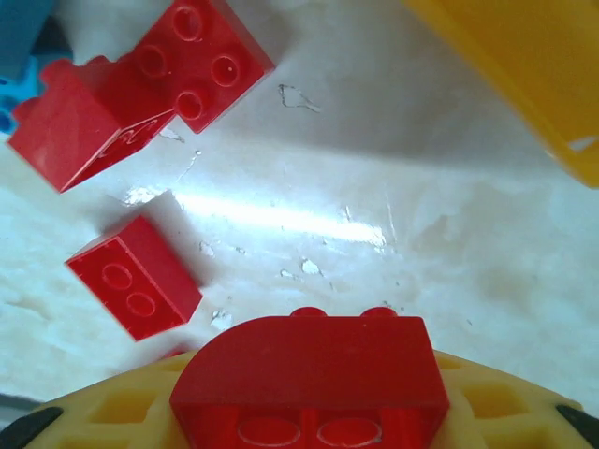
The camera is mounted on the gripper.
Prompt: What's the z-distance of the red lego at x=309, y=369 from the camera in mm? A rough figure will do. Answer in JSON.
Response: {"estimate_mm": 64}

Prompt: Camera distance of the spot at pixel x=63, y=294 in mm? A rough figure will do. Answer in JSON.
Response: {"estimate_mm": 193}

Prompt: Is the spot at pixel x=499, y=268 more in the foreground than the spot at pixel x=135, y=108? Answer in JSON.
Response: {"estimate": false}

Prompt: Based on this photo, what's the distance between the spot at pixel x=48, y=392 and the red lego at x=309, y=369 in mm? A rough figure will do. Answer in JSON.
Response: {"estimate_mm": 253}

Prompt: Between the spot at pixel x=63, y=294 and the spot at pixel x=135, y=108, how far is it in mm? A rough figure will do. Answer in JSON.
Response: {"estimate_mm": 138}

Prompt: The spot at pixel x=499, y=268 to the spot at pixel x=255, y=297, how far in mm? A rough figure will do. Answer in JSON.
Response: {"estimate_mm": 109}

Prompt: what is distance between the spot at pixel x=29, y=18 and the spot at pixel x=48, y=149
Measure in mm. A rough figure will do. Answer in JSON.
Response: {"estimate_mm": 45}

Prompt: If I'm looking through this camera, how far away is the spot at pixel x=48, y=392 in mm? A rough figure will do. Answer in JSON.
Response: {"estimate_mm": 237}

